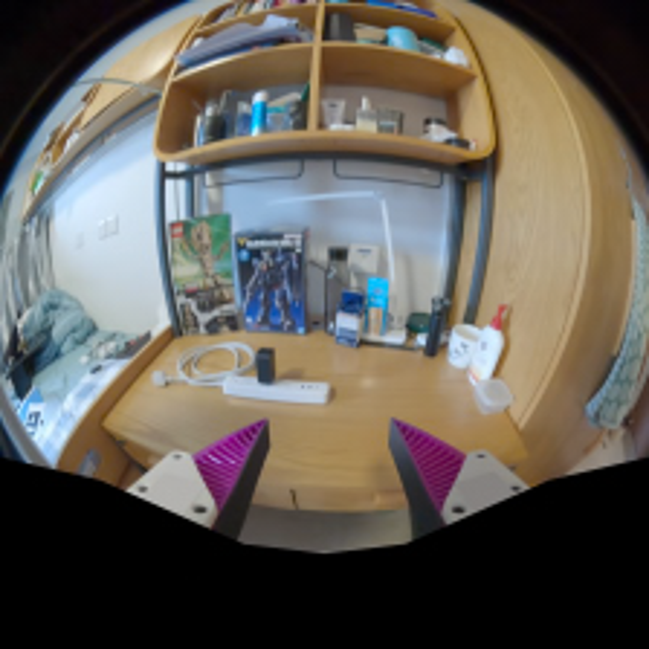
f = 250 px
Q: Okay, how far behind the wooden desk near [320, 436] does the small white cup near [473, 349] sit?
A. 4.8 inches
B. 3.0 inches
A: A.
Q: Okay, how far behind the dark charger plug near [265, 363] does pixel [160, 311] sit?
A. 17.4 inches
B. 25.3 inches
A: A.
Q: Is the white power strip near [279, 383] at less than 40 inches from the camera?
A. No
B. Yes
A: B.
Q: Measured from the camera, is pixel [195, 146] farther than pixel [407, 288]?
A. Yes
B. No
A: B.
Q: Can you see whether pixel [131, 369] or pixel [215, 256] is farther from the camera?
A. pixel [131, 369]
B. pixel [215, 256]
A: B.
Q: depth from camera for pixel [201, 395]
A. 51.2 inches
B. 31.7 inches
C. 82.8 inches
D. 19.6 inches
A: D.
